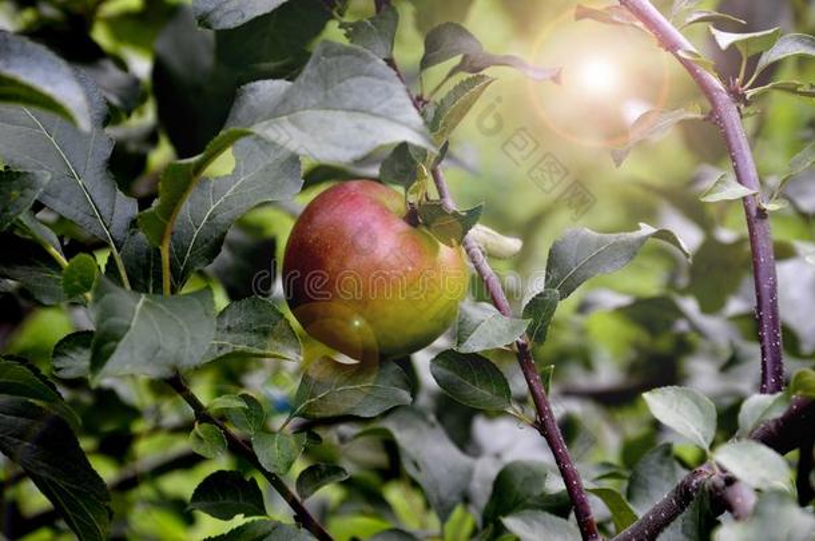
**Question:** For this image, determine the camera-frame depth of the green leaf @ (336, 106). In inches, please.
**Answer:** Looks like 17.9 inches.

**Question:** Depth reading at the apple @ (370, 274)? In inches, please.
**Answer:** That's 22.0 inches.

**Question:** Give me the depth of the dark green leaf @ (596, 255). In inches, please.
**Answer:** 21.4 inches.

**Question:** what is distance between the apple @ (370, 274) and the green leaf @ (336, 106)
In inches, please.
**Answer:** It comes to 4.6 inches.

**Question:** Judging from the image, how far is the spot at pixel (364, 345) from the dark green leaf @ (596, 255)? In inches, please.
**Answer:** My estimate is 3.9 inches.

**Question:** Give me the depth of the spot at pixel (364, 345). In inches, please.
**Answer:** Estimated at 22.4 inches.

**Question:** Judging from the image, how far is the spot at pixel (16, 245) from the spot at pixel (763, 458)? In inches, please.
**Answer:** Best guess: 10.8 inches.

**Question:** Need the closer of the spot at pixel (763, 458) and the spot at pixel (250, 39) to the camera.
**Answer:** The spot at pixel (763, 458) is nearer.

